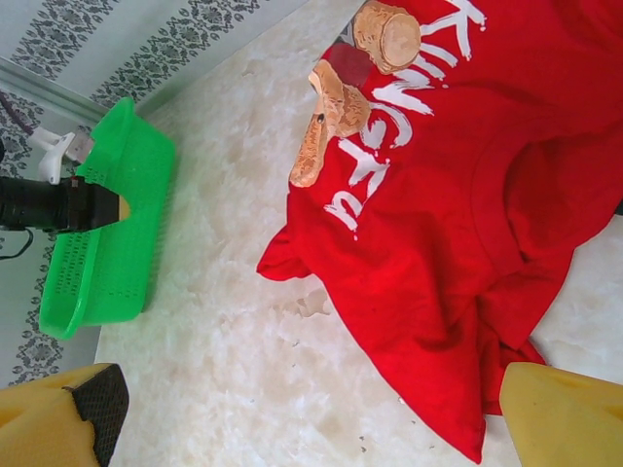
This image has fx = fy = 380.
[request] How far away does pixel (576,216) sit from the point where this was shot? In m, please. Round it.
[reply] 0.25 metres
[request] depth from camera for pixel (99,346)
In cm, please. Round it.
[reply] 69 centimetres
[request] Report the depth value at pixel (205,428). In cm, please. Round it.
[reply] 45 centimetres
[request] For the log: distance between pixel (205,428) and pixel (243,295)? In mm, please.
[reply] 161 millimetres
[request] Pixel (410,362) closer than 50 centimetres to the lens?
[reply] yes
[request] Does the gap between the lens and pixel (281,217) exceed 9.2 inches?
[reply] yes
